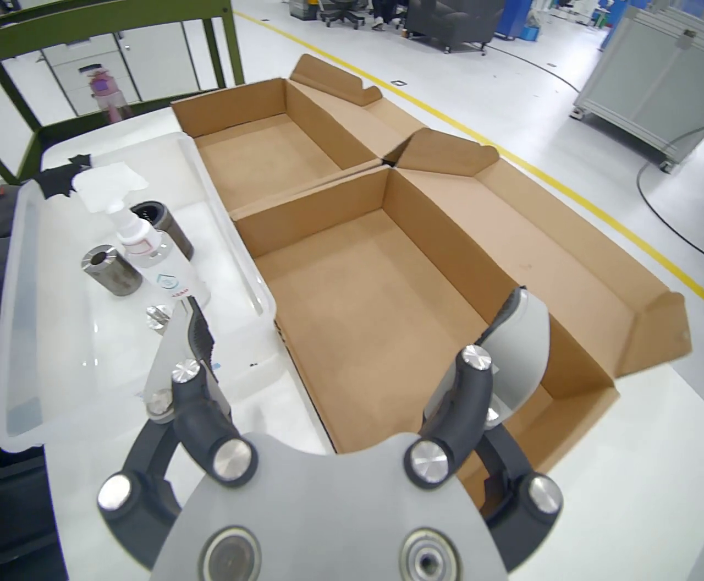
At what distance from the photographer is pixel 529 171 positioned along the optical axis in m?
1.59

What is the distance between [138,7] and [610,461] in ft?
3.48

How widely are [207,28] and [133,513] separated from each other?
1231 millimetres

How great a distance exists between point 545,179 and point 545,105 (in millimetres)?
1392

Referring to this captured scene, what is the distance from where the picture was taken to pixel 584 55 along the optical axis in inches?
151.18

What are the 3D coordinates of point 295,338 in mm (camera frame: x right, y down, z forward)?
(-52, 64, 283)

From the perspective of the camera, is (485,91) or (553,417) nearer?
(553,417)

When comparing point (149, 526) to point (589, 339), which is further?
point (589, 339)

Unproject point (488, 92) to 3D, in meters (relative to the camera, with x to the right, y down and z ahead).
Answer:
(1.362, -1.751, 2.332)

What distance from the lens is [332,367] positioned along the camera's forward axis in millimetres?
267

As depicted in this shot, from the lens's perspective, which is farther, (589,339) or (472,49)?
(472,49)

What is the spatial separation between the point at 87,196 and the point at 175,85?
74.60 inches

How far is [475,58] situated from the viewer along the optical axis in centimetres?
300.2

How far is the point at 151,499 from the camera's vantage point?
6.3 cm

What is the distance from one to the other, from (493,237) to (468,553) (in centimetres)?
31.5

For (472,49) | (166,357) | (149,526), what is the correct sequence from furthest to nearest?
(472,49)
(166,357)
(149,526)

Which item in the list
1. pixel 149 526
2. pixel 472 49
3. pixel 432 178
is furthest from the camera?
pixel 472 49

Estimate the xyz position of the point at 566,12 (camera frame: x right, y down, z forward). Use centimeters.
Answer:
(485.1, -575.5, 483.0)

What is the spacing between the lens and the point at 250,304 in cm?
30.9

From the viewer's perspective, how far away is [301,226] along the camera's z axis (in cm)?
34.2

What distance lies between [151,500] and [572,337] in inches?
11.75

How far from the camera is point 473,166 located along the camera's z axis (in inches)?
17.28

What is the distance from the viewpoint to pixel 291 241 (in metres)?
0.35
